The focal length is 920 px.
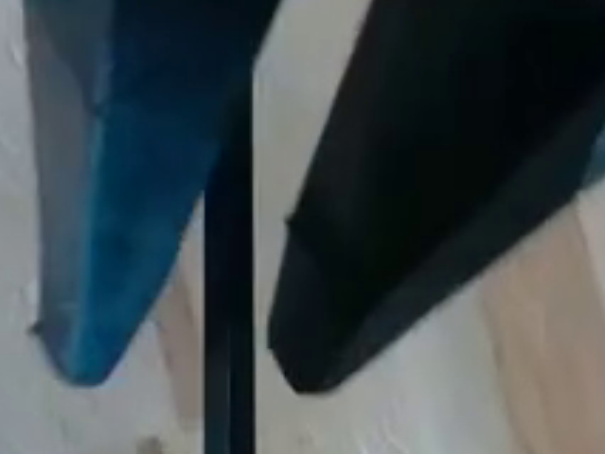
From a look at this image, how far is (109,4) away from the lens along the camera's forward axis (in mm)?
63

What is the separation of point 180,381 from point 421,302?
0.10 metres

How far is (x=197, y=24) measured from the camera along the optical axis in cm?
6.6

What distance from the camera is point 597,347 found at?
0.22m

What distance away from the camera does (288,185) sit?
204 mm

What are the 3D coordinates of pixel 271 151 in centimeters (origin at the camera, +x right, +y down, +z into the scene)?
(-0.8, -1.6, 20.4)

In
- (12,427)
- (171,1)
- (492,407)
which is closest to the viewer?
(171,1)

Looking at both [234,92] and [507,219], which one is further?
[507,219]

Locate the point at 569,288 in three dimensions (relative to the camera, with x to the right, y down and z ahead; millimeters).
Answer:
(59, 15, 219)

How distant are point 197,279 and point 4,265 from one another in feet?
0.13

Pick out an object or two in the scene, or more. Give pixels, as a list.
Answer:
- thin shaft (222, 435)

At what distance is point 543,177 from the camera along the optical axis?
0.09m

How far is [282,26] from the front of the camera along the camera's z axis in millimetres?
209

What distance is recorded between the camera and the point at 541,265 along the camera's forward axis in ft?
0.72

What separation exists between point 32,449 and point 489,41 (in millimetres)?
128

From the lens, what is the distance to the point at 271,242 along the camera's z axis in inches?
7.88

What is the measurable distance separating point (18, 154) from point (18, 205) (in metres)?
0.01

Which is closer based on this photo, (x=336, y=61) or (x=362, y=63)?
(x=362, y=63)
